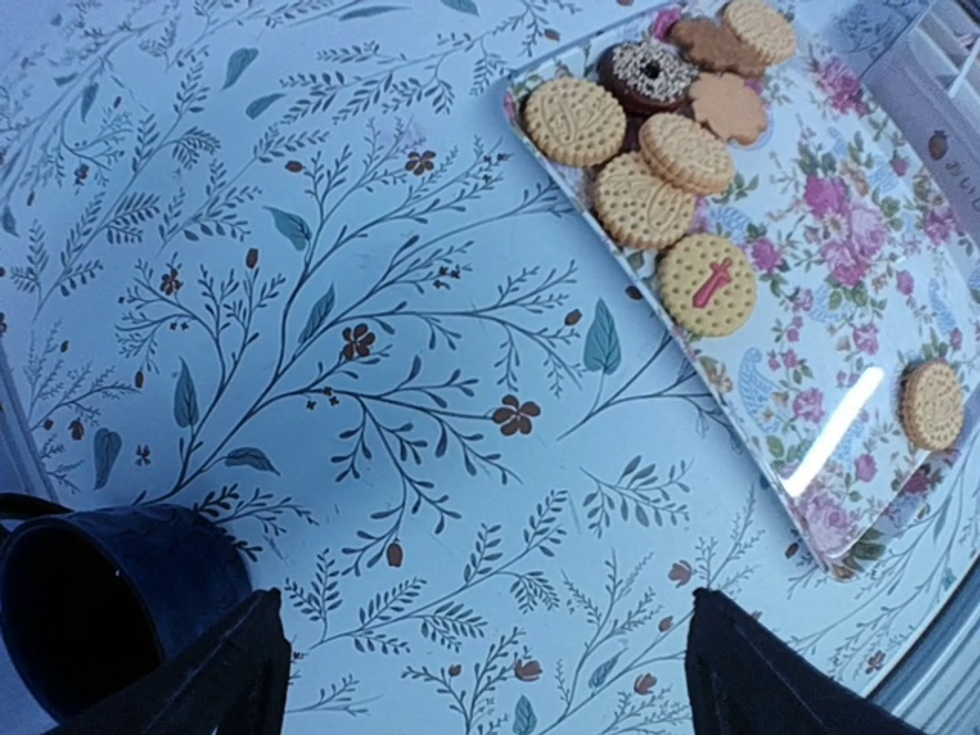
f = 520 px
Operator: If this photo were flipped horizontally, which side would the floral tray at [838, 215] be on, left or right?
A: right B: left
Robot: B
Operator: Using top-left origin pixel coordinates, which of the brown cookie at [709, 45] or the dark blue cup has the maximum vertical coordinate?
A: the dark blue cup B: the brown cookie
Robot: A
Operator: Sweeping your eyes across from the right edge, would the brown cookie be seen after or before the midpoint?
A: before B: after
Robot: A
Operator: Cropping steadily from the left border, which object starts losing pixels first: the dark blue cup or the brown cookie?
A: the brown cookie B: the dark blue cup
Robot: B
